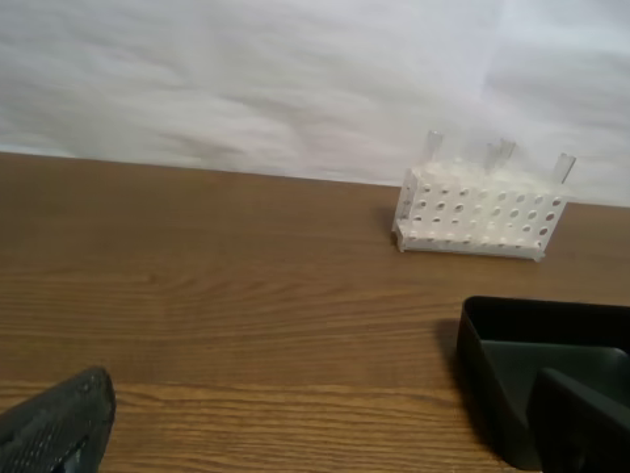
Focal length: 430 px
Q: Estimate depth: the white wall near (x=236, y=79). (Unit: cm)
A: ~56.3 centimeters.
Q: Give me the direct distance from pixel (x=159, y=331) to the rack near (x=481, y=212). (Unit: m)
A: ~0.354 meters.
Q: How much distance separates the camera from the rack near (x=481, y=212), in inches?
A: ~18.7 inches.
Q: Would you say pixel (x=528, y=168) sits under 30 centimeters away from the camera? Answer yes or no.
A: No.
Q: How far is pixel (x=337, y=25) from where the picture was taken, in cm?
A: ~53.6 centimeters.
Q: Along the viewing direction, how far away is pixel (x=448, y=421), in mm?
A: ~297 millimeters.
